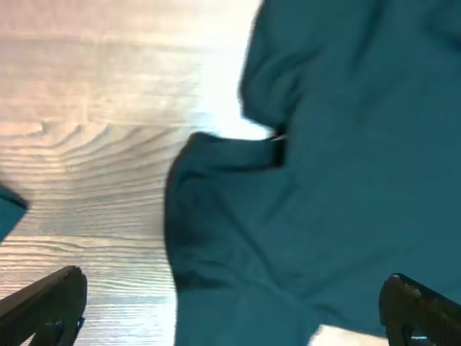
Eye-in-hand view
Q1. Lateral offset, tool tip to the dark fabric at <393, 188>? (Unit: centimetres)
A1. 19.3 centimetres right.

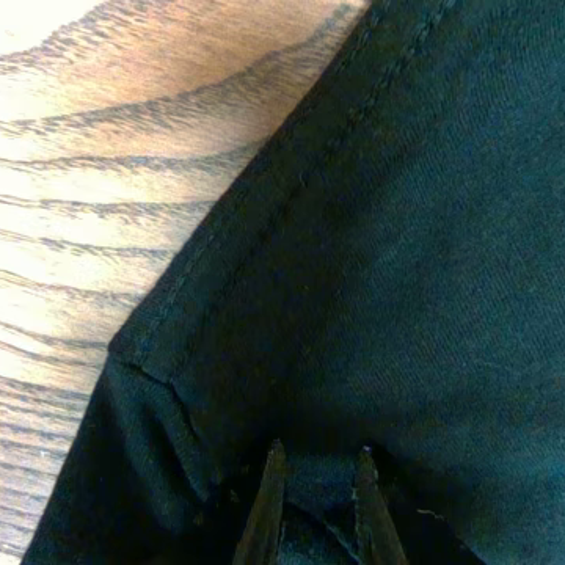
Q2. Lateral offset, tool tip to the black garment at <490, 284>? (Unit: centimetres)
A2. 3.0 centimetres right.

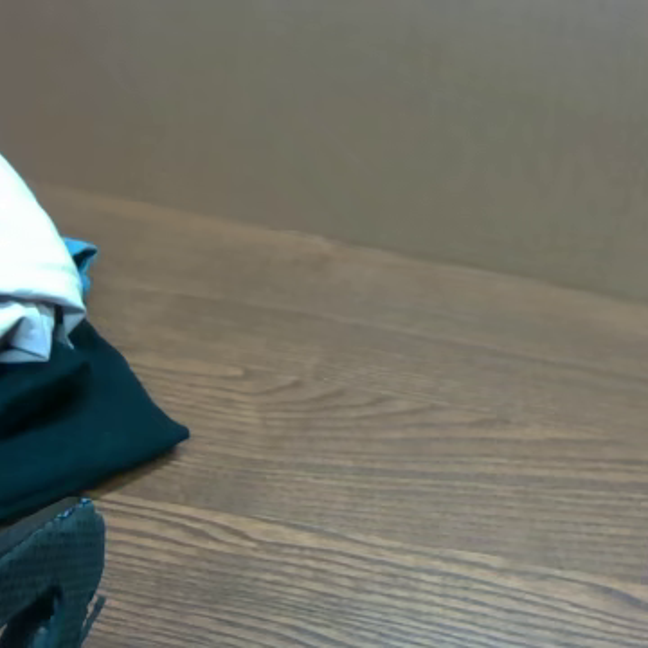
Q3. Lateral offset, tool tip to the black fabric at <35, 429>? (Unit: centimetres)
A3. 16.6 centimetres left.

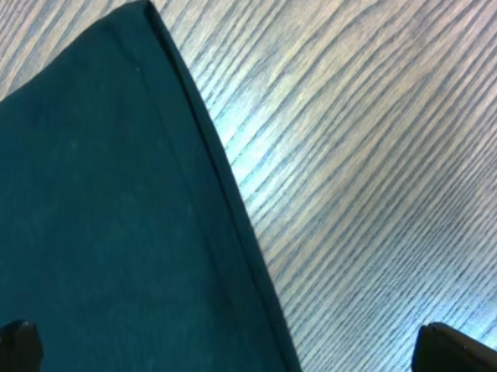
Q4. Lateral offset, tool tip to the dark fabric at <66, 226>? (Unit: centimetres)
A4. 8.9 centimetres left.

